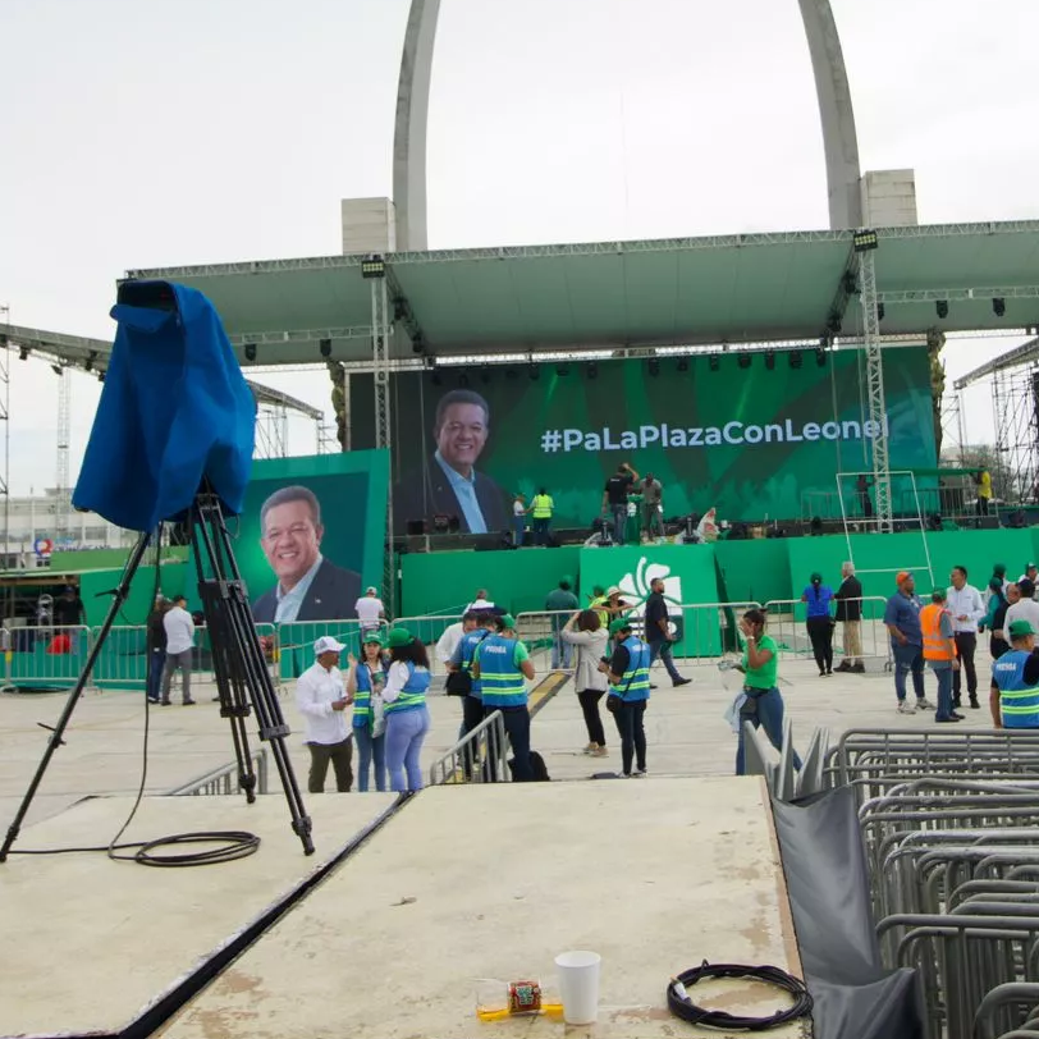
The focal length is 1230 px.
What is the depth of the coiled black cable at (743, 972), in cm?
251.2
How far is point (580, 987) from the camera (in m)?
2.463
